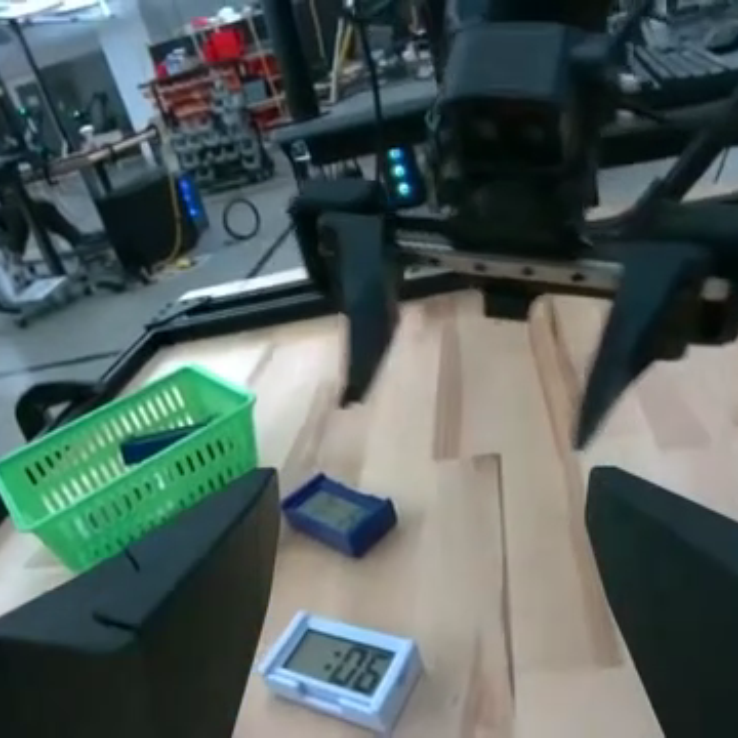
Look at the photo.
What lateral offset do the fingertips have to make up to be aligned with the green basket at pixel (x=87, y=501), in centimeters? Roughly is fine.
Left by 17 cm
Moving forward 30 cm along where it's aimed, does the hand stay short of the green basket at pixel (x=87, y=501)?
No
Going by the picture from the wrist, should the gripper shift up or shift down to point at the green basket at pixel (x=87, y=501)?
Down
